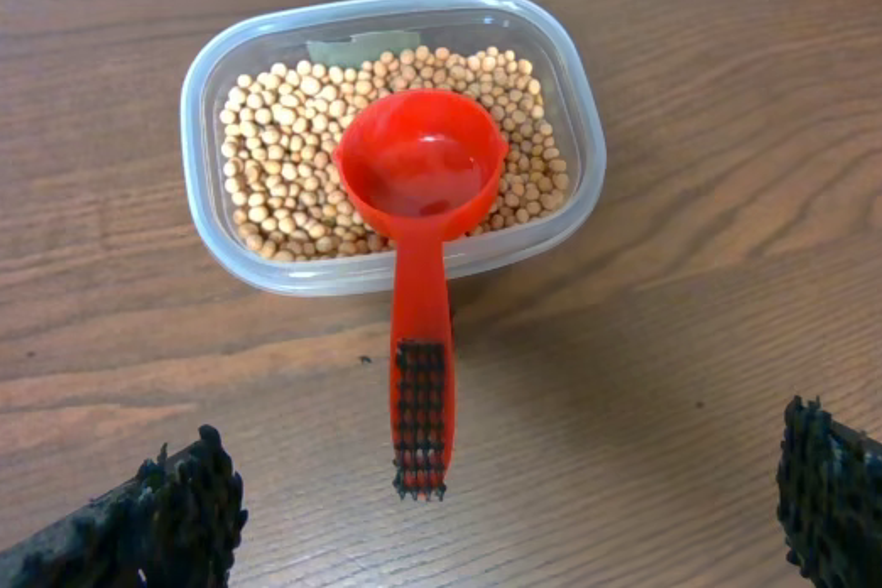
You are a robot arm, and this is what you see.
- Relative move from jaws to the scoop at (421,149)?
- Left: 3.2cm / up: 2.4cm / forward: 16.9cm.
- how far r the fingers from the bowl at (462,21)
- 20.5cm.
